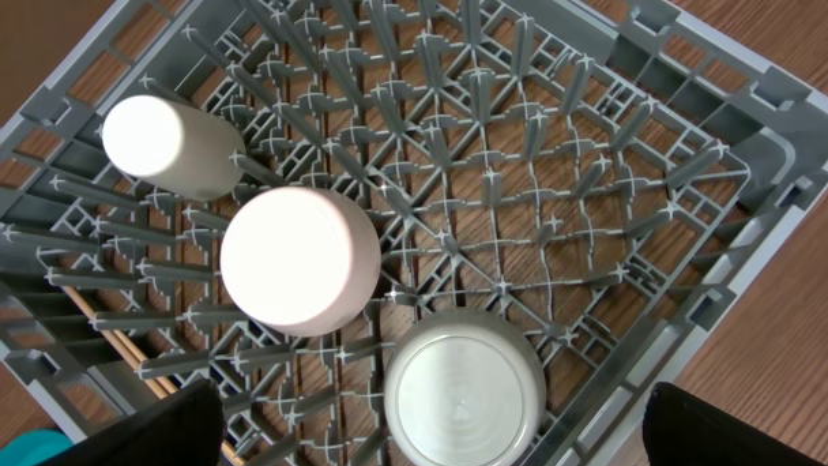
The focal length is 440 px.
gap fingertips the small white cup at <170, 143> ... 29.5 cm.
